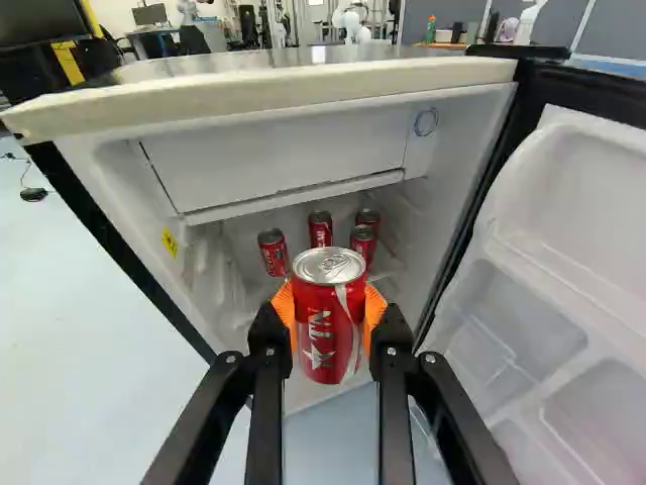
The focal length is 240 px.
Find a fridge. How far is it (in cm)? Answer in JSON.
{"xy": [557, 272], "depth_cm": 24.6}
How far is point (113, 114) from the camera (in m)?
0.163
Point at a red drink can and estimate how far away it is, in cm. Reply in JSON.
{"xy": [366, 216], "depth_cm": 55.4}
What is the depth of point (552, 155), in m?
0.233
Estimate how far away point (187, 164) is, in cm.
26.7
